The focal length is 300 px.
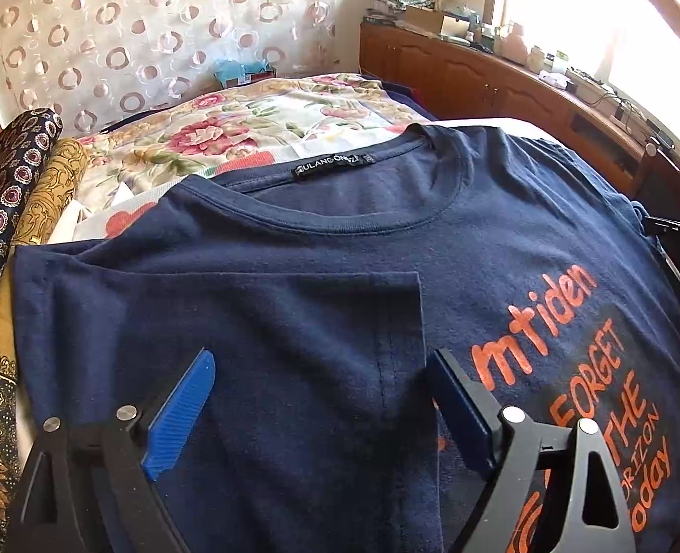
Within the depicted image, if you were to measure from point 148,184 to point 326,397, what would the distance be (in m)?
0.696

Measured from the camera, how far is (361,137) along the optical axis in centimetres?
22.3

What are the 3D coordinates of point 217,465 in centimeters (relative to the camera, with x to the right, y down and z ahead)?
(-4.1, 6.6, 8.2)

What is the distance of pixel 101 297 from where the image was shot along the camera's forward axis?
4.28 inches

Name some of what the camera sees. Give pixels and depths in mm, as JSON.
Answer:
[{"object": "chest", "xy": [280, 337], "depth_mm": 113}, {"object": "navy T-shirt", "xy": [328, 250], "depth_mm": 141}]

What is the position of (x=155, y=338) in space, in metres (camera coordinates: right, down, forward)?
(-0.077, 0.026, 0.106)

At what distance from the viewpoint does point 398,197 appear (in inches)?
6.81

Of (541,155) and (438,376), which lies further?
(541,155)

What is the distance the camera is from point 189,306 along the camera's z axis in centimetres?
11.7

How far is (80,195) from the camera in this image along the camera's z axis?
0.533 meters

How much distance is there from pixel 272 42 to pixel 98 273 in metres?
1.813

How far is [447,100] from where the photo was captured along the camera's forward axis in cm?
124.3

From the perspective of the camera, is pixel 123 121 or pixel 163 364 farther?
pixel 123 121

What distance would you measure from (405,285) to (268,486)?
0.094 meters

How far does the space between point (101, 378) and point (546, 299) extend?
0.217 meters

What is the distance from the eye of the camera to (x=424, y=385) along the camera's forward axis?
104 millimetres

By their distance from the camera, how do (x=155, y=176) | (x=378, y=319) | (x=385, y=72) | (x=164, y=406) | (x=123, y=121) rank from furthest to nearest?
(x=385, y=72) > (x=123, y=121) > (x=155, y=176) > (x=378, y=319) > (x=164, y=406)

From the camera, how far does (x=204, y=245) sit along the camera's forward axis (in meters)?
0.138
